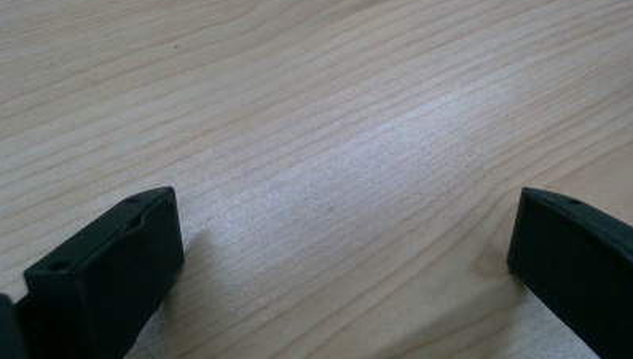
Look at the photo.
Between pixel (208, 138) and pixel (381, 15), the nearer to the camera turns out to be pixel (208, 138).
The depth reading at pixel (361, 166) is 11.3 centimeters.
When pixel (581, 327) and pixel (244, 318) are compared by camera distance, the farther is pixel (244, 318).
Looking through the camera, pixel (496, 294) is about 9.7 centimeters away.
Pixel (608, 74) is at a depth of 13.3 centimeters.
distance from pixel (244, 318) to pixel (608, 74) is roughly 15.7 centimeters
